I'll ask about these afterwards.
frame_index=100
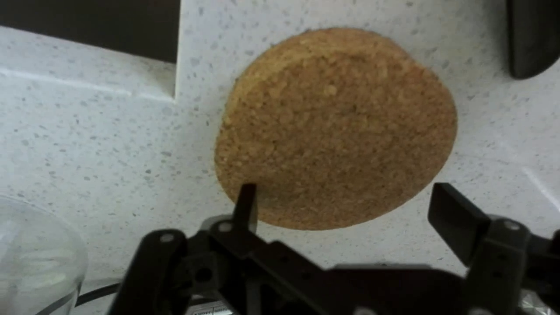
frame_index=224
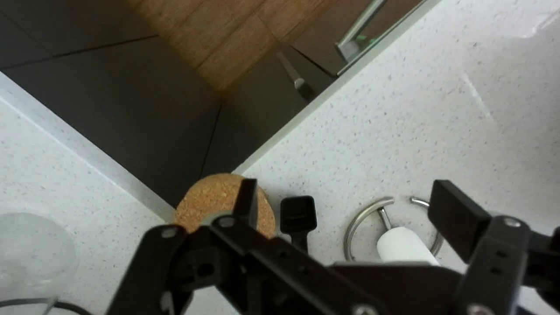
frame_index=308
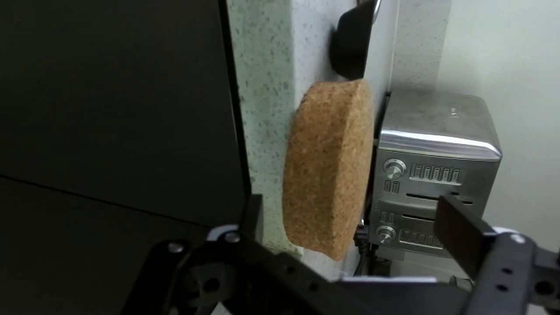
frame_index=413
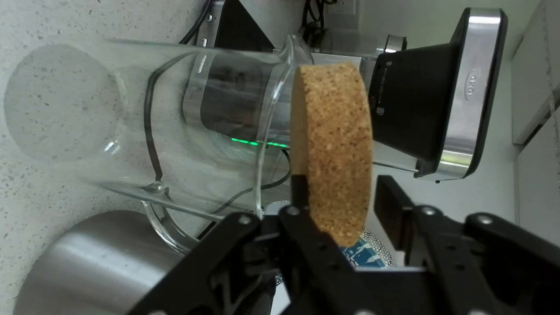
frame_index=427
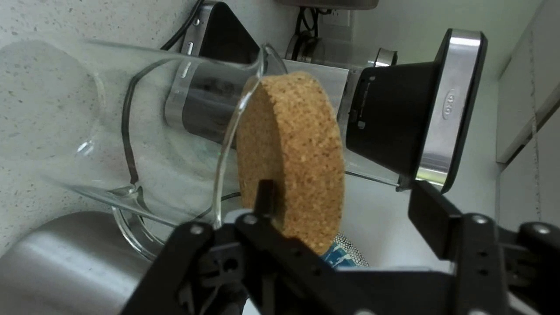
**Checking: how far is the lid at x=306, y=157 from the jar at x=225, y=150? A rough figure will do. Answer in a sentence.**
It comes to 0.04 m.

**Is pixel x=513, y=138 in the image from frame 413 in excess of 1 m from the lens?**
no

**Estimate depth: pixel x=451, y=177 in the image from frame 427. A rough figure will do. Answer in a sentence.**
It's about 0.30 m away.

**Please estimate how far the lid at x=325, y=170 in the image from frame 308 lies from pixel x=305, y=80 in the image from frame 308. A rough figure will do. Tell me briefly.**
Just about 0.05 m.

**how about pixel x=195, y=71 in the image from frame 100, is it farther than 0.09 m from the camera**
yes

